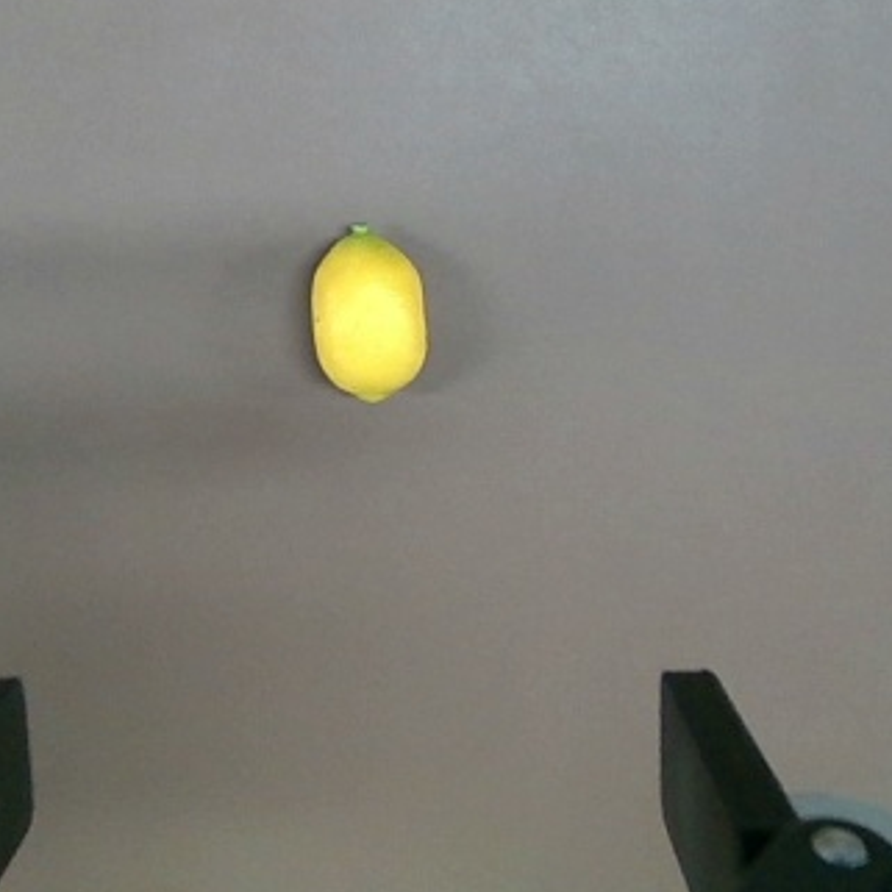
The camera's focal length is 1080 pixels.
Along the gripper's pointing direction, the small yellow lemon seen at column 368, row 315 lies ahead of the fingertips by 15.3 in.
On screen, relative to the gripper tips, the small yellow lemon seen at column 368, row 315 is higher.
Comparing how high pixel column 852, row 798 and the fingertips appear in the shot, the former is lower.
